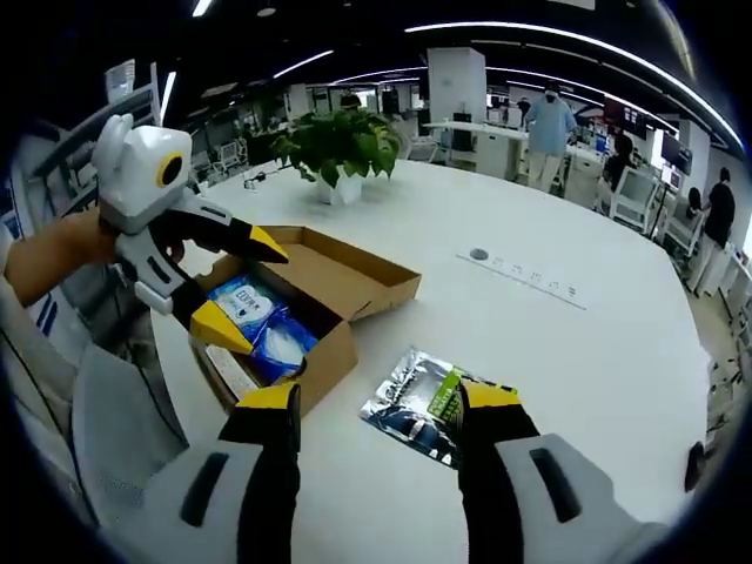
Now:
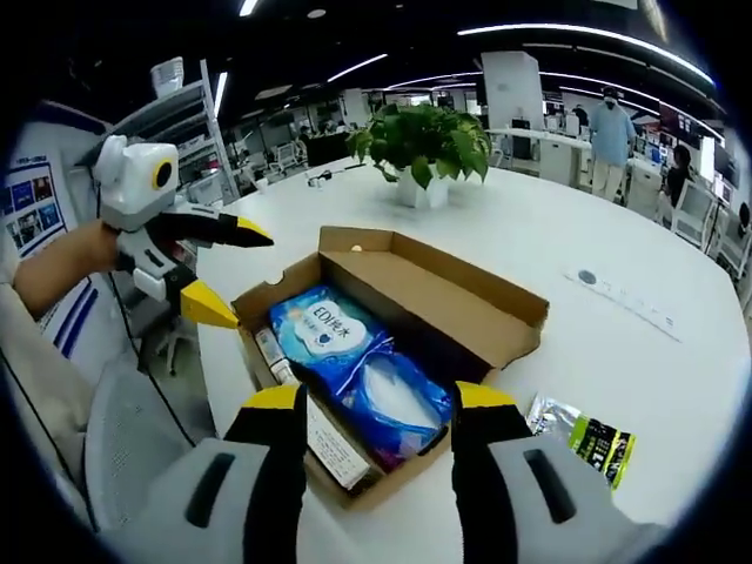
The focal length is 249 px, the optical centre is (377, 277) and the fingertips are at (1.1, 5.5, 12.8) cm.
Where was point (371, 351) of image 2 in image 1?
[272, 317]
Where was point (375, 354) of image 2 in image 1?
[275, 320]
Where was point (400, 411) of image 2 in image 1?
[286, 356]
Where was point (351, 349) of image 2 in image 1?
[260, 319]
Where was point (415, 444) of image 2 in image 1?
[293, 377]
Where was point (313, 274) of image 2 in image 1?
[236, 266]
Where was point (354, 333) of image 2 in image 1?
[263, 307]
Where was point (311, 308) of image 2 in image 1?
[235, 292]
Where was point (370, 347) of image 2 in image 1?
[271, 315]
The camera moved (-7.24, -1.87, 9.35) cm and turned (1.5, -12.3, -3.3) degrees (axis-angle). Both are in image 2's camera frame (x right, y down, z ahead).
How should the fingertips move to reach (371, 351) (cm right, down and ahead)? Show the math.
Same point in image 1: (272, 317)
Lens distortion: too large to triangulate
Estimated depth ≈ 25.3 cm
Right of the camera ≈ -0.6 cm
Down from the camera ≈ 7.8 cm
From the fingertips = (right, down, depth) − fingertips = (-0.6, 7.8, 25.3) − (1.1, 5.5, 12.8) = (-1.7, 2.3, 12.5) cm
Between the fingers? no
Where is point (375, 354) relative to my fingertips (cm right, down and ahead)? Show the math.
Same point in image 1: (275, 320)
Lens distortion: too large to triangulate
Estimated depth ≈ 25.0 cm
Right of the camera ≈ -0.2 cm
Down from the camera ≈ 8.0 cm
From the fingertips = (right, down, depth) − fingertips = (-0.2, 8.0, 25.0) − (1.1, 5.5, 12.8) = (-1.3, 2.5, 12.2) cm
Between the fingers? no
